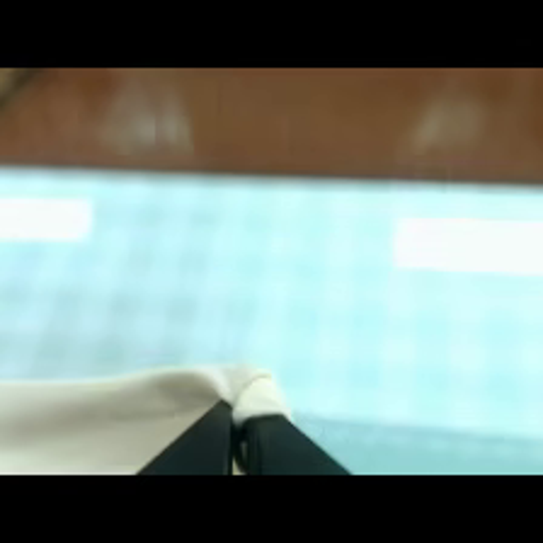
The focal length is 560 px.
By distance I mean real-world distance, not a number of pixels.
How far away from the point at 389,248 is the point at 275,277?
159 millimetres

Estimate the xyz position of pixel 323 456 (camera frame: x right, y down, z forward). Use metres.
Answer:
(0.022, 0.040, 0.142)

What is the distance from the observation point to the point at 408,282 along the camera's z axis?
0.724 meters

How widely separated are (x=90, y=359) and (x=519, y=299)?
54.6cm

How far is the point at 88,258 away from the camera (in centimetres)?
78.9

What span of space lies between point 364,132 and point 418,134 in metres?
0.079

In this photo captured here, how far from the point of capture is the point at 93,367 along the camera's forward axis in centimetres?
70.5

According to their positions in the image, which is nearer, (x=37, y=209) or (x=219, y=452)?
(x=219, y=452)

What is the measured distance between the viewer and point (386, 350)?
680 millimetres

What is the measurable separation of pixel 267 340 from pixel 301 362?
0.169ft

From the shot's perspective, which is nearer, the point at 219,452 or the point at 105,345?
the point at 219,452

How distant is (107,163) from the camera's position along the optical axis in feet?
2.851

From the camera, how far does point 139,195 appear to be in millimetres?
837

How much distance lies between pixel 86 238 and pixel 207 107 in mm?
301

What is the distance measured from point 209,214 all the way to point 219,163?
0.311 feet

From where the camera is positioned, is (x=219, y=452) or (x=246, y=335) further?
(x=246, y=335)

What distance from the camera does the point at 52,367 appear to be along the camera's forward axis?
70.9 cm

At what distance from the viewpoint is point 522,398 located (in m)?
0.636

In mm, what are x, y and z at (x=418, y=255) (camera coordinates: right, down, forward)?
(243, -61, 741)

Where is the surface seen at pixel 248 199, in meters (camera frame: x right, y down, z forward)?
(0.019, -0.149, 0.814)

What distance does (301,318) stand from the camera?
0.713 m
